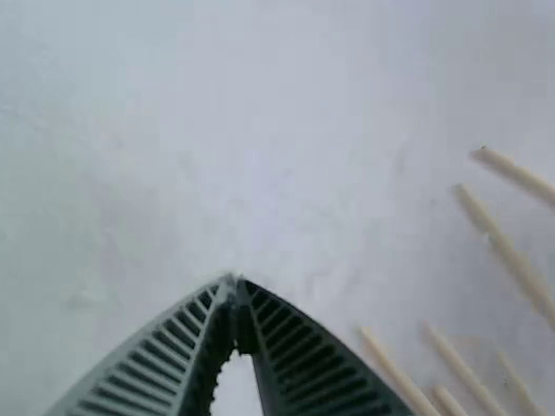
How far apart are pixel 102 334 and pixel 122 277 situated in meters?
0.023

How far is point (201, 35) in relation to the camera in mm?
223

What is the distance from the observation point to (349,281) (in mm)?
199

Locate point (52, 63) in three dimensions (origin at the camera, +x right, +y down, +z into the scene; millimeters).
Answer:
(-103, -66, 212)

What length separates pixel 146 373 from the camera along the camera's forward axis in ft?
0.316

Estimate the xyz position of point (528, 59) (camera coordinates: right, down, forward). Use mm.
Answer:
(119, -71, 234)

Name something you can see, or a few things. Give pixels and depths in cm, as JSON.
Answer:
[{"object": "loose chopsticks", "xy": [519, 264], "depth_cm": 20.7}]

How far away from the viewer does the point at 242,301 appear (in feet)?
0.414

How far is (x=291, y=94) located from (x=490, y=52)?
9.9 cm

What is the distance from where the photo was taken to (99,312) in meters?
0.187

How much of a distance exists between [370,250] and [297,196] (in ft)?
0.124

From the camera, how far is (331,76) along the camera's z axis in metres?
0.223

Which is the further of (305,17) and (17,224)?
(305,17)

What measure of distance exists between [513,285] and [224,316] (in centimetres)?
13.6

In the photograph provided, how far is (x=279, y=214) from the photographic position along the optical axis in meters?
0.204

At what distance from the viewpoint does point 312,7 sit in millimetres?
232

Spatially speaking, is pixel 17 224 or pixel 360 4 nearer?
pixel 17 224
